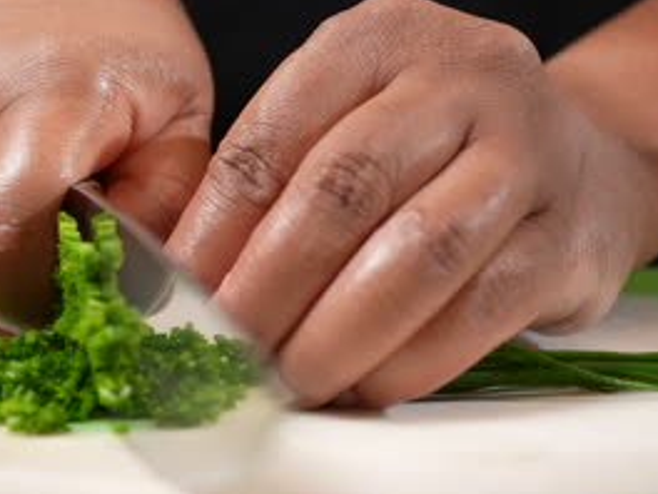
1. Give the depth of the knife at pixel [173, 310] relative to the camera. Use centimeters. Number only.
45.4
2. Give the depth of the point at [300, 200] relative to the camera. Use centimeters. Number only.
46.3
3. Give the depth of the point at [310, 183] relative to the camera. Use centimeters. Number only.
46.3
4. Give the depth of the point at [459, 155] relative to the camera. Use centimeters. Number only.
46.6
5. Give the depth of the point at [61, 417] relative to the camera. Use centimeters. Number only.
47.0
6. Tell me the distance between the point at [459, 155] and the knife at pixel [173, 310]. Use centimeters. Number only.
7.8
